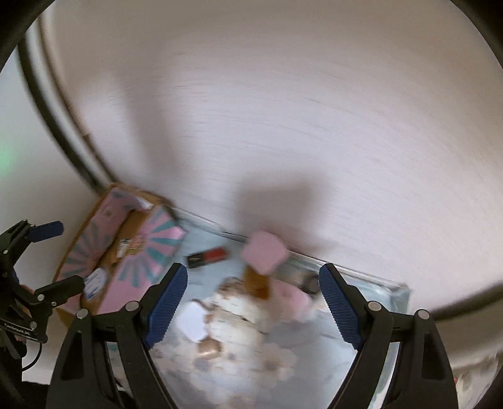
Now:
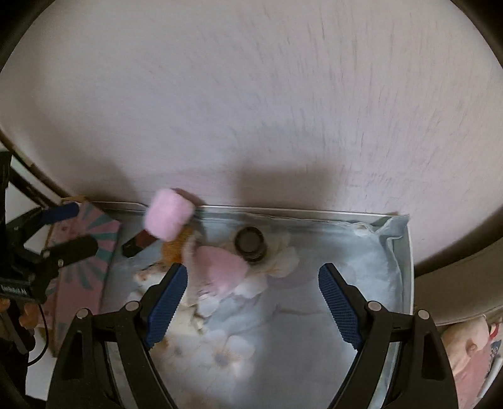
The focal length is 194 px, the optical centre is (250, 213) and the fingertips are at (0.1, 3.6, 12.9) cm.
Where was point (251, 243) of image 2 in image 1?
[314, 285]
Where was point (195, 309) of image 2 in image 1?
[259, 326]
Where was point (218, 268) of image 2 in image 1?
[285, 298]
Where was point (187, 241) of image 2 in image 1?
[272, 276]
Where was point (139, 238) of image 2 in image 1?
[208, 254]
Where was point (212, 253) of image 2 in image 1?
[284, 286]
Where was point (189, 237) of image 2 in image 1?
[275, 273]
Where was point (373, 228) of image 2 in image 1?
[388, 290]
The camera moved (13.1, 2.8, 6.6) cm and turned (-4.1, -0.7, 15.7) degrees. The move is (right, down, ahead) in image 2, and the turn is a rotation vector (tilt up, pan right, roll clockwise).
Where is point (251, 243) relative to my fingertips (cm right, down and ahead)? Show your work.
Match in image 1: (314, 285)
Lens distortion: too large to triangulate
Depth: about 22.1 cm
Right of the camera = (x - centre x) * depth / focal length = (251 - 250) * 22.1 / 194 = 0.1 cm
Down from the camera = (y - centre y) * depth / focal length = (243 - 213) * 22.1 / 194 = 3.4 cm
Offset = (right, down, depth) - fingertips = (0.1, 3.4, 22.1) - (0.1, 3.6, 12.9) = (0.0, -0.2, 9.2) cm
If I closed now, would that point be between the fingertips? no
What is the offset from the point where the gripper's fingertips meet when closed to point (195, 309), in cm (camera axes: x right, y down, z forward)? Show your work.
Match in image 1: (259, 326)
Lens distortion: too large to triangulate
Depth: about 21.4 cm
Right of the camera: about -6.9 cm
Down from the camera: about 12.0 cm
Offset = (right, down, depth) - fingertips = (-6.9, 12.0, 21.4) - (0.1, 3.6, 12.9) = (-7.0, 8.4, 8.5) cm
If I closed now, would that point be between the fingertips? no
